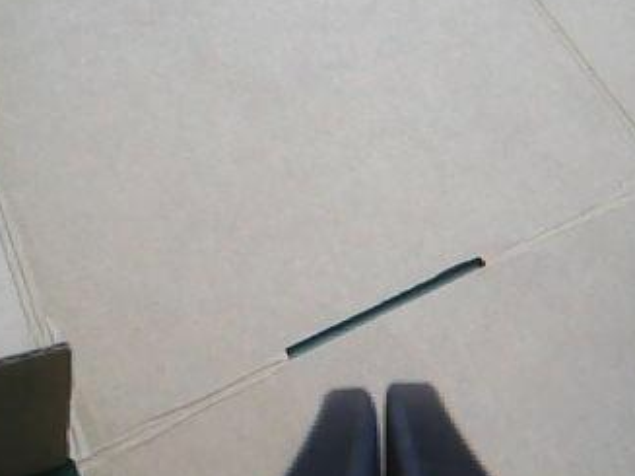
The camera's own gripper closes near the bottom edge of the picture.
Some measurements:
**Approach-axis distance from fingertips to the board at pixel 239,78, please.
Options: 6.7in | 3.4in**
6.7in

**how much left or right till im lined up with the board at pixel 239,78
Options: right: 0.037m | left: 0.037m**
left: 0.037m

